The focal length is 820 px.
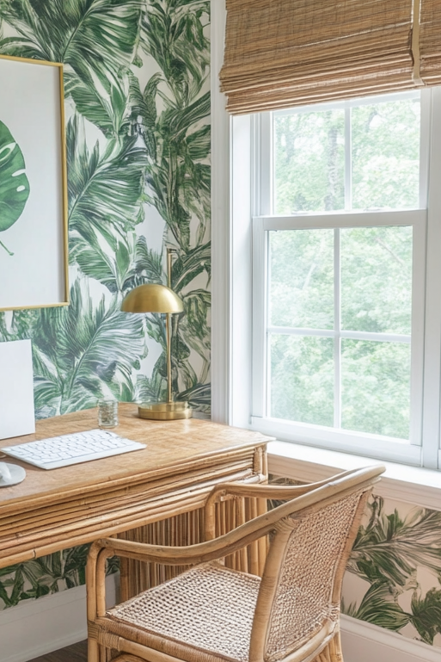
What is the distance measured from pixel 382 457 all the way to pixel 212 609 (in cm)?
93

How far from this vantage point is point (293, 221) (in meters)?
2.92

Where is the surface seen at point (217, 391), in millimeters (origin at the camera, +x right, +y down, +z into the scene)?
(-15, 226, 3095)

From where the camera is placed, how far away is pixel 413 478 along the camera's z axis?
2496mm

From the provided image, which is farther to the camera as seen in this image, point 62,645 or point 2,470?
point 62,645

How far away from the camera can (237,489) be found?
88.5 inches

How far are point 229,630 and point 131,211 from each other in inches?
64.6

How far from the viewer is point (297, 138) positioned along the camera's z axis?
291cm

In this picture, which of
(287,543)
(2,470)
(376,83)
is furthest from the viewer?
(376,83)

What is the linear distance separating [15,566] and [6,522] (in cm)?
90

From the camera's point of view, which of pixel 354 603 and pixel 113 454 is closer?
pixel 113 454

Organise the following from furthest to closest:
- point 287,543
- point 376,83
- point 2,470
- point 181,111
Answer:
point 181,111 > point 376,83 > point 2,470 > point 287,543

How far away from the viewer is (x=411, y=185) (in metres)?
2.61

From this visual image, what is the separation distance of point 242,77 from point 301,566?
5.72ft

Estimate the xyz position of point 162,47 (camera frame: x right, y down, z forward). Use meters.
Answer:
(-0.22, -1.09, 3.12)

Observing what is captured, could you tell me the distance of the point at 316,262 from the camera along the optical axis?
2.88 meters

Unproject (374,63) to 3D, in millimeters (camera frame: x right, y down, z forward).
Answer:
(461, -804, 2485)

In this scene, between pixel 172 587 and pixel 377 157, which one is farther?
pixel 377 157

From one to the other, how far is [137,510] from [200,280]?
3.88 ft

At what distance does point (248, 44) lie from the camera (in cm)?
283

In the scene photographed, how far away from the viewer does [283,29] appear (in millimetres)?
2721

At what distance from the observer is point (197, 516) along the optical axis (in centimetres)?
273

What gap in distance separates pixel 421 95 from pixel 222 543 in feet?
5.01
